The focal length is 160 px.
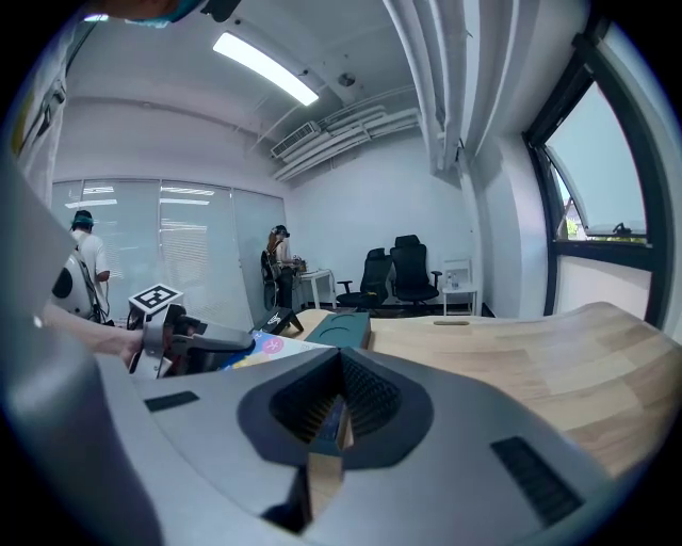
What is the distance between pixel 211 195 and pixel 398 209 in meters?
2.899

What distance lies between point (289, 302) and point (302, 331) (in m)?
2.045

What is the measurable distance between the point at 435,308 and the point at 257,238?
3.164 m

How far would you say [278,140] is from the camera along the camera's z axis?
258.2 cm

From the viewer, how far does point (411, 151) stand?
2.050 meters

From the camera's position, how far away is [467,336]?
369 mm

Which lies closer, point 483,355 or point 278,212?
point 483,355

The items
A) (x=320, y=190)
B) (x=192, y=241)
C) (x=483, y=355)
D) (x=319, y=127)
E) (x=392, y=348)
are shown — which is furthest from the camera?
(x=320, y=190)

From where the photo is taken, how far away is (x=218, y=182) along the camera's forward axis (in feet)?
6.651

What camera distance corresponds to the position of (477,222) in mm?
1423

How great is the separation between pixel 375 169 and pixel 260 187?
7.062 ft

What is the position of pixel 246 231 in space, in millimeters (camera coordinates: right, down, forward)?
(-1641, -650, 2504)

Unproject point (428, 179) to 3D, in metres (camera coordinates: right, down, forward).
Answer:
(1.271, -1.316, 2.009)

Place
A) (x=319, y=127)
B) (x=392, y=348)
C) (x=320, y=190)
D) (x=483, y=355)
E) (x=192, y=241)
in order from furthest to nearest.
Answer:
(x=320, y=190)
(x=319, y=127)
(x=192, y=241)
(x=392, y=348)
(x=483, y=355)

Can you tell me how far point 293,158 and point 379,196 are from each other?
170.1cm

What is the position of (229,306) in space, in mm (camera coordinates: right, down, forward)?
(-1752, 577, 2185)

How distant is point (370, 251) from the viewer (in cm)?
242.6

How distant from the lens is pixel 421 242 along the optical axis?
219.5 cm

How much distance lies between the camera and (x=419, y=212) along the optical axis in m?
2.153

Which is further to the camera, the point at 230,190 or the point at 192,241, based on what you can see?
the point at 230,190

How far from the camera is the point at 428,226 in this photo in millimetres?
2112

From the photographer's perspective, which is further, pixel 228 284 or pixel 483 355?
pixel 228 284

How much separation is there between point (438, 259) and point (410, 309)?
0.866m
